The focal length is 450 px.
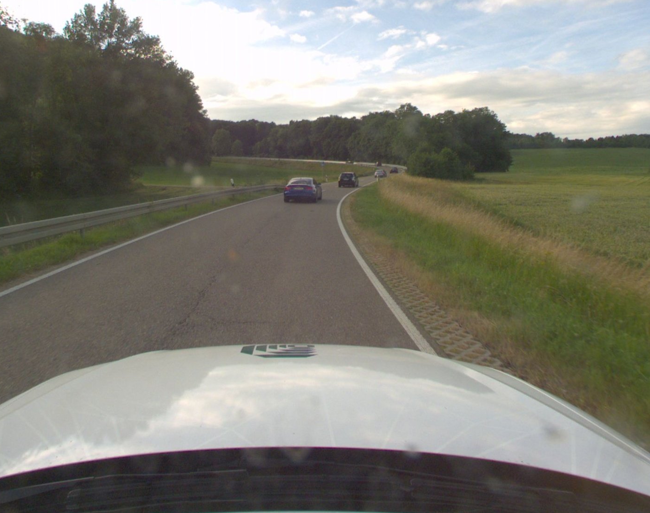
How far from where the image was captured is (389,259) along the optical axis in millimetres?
8596

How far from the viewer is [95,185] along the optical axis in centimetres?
4187

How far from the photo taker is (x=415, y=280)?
6.84 m

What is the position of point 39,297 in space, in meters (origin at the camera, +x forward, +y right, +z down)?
(5.39, -3.55, 0.51)

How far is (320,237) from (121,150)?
3563 cm

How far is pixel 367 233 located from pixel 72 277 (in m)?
7.49

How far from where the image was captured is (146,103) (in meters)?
40.8

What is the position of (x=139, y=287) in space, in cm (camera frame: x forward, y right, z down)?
(597, -250, 42)

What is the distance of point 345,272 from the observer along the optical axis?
719cm

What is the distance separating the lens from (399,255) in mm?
8947

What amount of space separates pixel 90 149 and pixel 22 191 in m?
7.50

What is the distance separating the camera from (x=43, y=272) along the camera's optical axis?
21.9 feet

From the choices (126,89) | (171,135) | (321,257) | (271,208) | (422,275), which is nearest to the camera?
(422,275)

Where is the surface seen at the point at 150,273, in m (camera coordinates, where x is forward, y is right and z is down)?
(6.68, -2.64, 0.27)

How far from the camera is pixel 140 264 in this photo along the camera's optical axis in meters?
7.51

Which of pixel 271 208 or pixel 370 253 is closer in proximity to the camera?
pixel 370 253

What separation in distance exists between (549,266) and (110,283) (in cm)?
622

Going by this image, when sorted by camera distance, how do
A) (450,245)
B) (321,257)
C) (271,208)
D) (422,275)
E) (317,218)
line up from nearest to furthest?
1. (422,275)
2. (321,257)
3. (450,245)
4. (317,218)
5. (271,208)

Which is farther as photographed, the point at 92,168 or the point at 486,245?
the point at 92,168

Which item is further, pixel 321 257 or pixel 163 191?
pixel 163 191

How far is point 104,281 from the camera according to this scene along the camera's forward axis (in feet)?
20.3

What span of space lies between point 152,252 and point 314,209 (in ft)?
39.2

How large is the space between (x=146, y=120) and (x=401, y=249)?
39.8m
